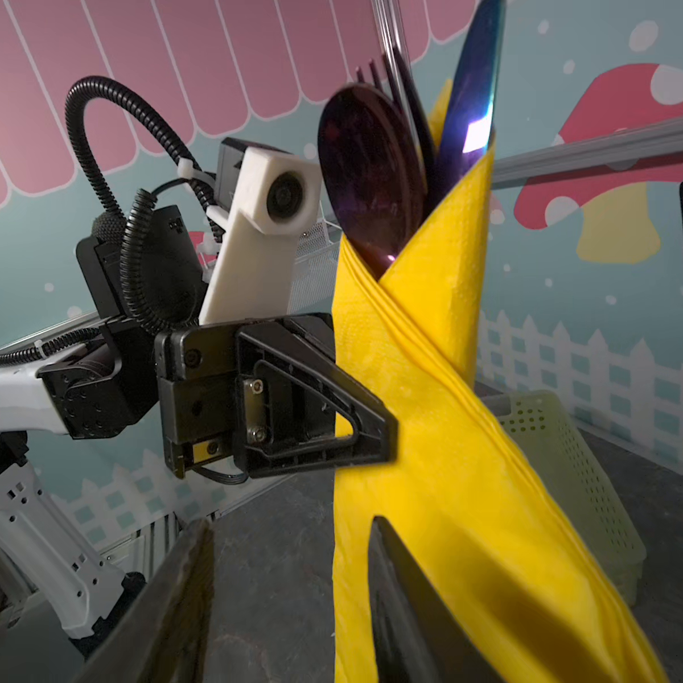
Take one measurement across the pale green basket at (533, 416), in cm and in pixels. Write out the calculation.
Physical size ≈ 30.1 cm
Edges: (515, 393), (641, 569)
Size in pixels = √((641 - 515)² + (569 - 393)²) = 216 px
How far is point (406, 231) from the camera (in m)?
0.113
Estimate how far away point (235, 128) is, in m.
0.705
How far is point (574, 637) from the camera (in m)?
0.080
